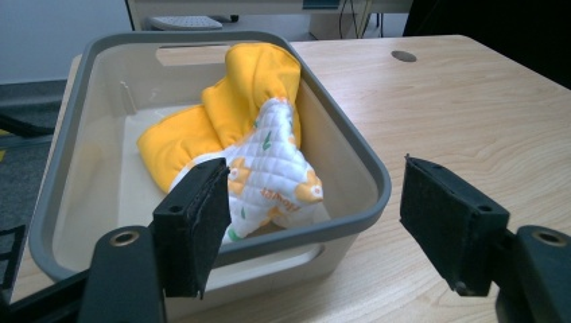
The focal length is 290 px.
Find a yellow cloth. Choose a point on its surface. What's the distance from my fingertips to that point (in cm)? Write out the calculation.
Where the fingertips would meet: pixel (310, 181), depth ~ 11.4 cm
Yellow cloth: pixel (195, 132), depth ~ 27.5 cm
Forward = object depth - fingertip depth = 27.5 - 11.4 = 16.1 cm
Right of the fingertips ~ -9.4 cm
Down from the fingertips ~ -3.5 cm
Straight-line distance = sqrt(forward**2 + right**2 + down**2) = sqrt(16.1**2 + (-9.4)**2 + (-3.5)**2) = 19.0 cm
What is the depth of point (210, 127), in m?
0.277
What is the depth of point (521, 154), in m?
0.371
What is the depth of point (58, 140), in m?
0.179
